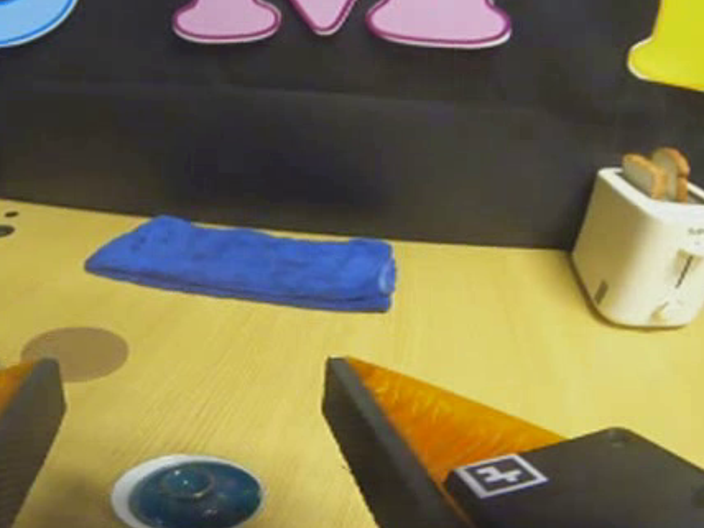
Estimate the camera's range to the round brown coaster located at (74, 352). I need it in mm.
The round brown coaster located at (74, 352) sits about 469 mm away.
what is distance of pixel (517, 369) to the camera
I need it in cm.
Estimated at 51 cm.
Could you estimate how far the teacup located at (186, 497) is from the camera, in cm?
The teacup located at (186, 497) sits about 32 cm away.
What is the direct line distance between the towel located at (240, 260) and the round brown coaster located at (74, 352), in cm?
That's roughly 25 cm.
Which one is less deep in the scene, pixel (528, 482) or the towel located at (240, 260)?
Pixel (528, 482) is closer.
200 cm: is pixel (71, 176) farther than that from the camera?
No.
